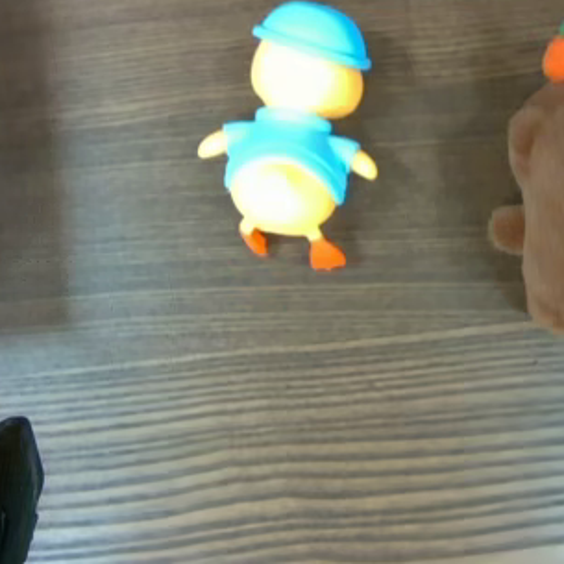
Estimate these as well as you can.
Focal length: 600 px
how far is the duck located at column 294, row 163 from the blue hat located at column 306, row 26 in real life
6.0 centimetres
Measure the blue hat located at column 306, row 26 for me, longest side.
4.4 centimetres
How far into the scene is the blue hat located at column 306, row 26, counting from the camera?
25.5 centimetres
